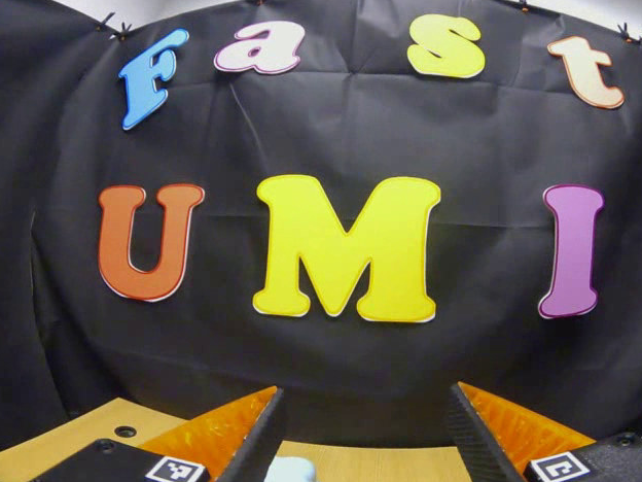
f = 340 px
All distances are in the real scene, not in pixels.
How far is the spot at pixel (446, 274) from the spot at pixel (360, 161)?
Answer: About 28.2 centimetres, straight-line.
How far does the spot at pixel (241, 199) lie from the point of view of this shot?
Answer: The spot at pixel (241, 199) sits about 63.0 centimetres away.
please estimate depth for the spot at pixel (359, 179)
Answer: Around 58.8 centimetres.
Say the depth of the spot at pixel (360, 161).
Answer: About 59.4 centimetres.
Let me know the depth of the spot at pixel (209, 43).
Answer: Close to 72.6 centimetres.
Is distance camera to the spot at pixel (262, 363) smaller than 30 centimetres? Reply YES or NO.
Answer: NO.
